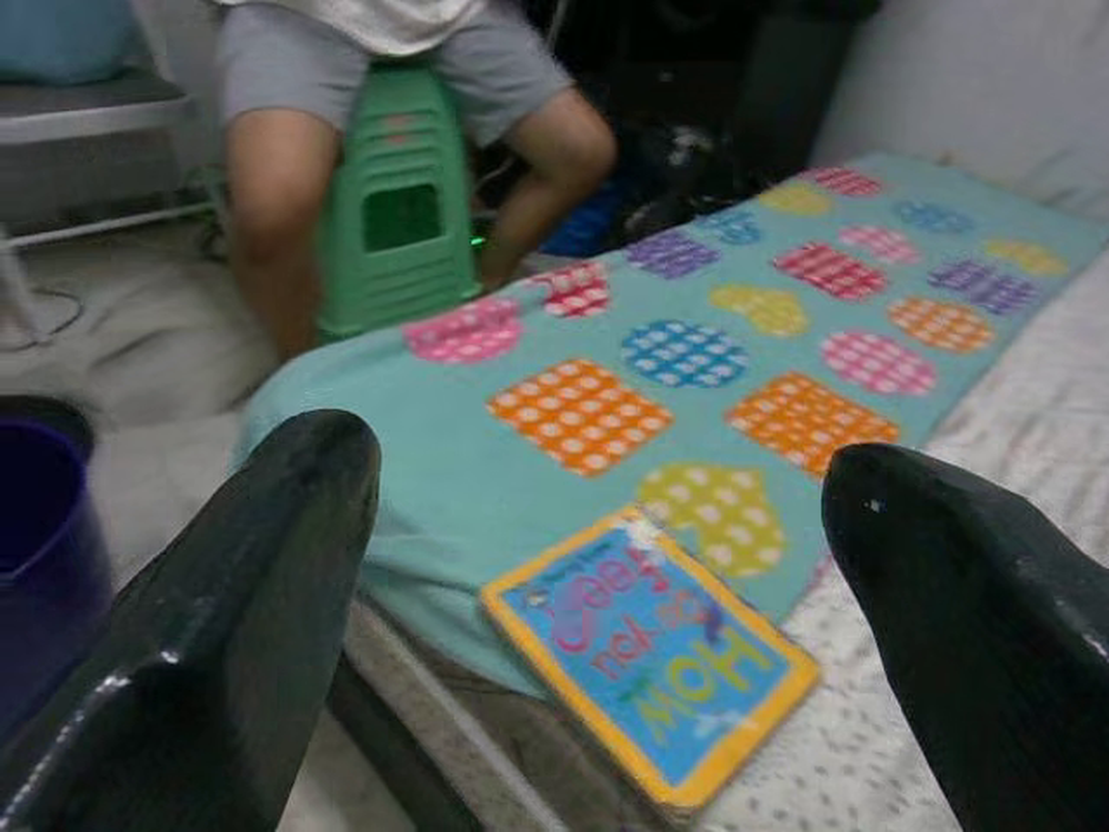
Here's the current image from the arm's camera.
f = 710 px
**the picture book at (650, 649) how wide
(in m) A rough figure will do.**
0.18 m

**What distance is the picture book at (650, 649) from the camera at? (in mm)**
469 mm

